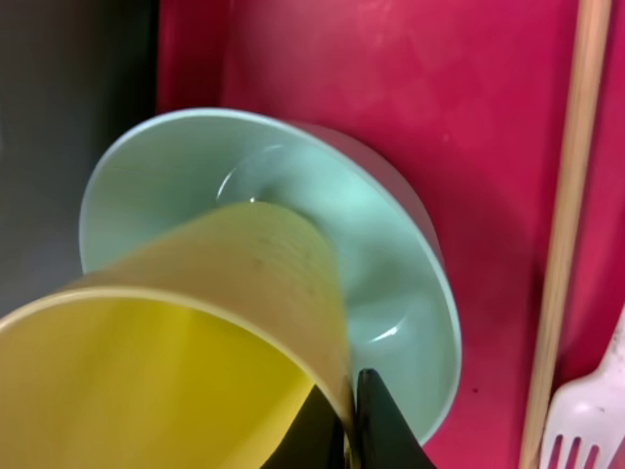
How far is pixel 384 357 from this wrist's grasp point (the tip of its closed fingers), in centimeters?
6.5

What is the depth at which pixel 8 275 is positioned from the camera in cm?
15.1

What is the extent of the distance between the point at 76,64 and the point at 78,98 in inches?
0.43

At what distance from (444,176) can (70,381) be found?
4.55 inches

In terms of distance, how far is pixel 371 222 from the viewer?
14.2 centimetres

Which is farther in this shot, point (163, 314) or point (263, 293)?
point (163, 314)

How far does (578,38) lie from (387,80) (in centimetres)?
5.1

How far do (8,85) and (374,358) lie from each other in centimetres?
14.3

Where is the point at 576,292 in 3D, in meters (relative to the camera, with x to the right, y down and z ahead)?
(0.084, 0.018, 0.127)

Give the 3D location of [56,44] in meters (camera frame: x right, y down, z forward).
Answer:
(-0.073, -0.054, 0.127)

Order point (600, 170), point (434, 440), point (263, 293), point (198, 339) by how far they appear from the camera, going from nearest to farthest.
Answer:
point (263, 293) → point (600, 170) → point (198, 339) → point (434, 440)

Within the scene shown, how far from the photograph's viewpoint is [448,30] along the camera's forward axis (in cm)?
11.4

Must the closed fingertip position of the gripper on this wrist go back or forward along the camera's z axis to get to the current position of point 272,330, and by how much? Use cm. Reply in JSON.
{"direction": "back", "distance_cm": 2.1}

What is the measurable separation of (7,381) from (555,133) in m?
0.14

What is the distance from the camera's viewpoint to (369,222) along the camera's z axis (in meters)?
0.14

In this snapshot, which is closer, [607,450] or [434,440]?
[607,450]

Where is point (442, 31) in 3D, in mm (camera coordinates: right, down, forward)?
(36, -56, 114)

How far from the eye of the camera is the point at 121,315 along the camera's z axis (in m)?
0.12

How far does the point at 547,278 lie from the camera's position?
125 mm

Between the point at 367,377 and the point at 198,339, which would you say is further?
the point at 198,339

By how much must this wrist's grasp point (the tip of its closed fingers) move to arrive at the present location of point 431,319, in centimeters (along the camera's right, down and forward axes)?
(3.2, -0.6, 4.4)

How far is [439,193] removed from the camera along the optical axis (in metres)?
0.13

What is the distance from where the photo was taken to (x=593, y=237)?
0.12 metres

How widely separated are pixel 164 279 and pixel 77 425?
0.06m

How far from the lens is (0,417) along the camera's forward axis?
93 millimetres

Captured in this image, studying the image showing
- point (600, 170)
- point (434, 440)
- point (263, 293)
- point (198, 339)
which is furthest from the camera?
point (434, 440)

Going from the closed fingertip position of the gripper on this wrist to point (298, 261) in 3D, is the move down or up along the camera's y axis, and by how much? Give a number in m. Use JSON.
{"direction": "up", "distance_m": 0.028}
